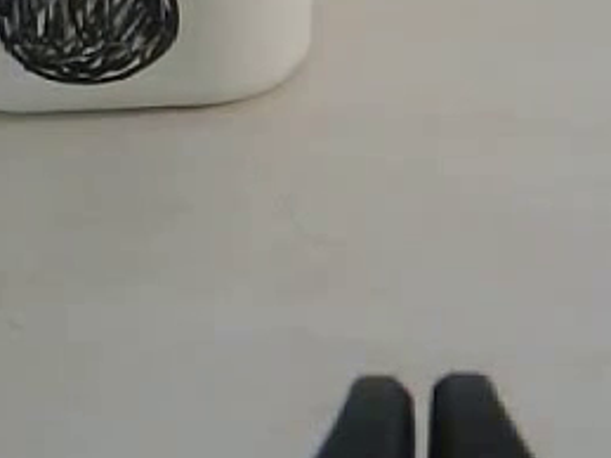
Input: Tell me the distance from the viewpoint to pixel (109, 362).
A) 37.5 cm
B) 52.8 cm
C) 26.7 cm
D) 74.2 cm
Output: A
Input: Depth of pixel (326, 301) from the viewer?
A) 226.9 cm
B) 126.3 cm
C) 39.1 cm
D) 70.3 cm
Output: C
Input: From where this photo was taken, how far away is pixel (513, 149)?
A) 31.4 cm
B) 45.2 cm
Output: B
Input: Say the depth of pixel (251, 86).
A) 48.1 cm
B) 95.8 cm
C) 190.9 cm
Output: A
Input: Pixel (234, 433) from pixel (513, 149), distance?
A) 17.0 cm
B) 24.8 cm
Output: A
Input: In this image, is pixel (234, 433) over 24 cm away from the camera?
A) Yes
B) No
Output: A
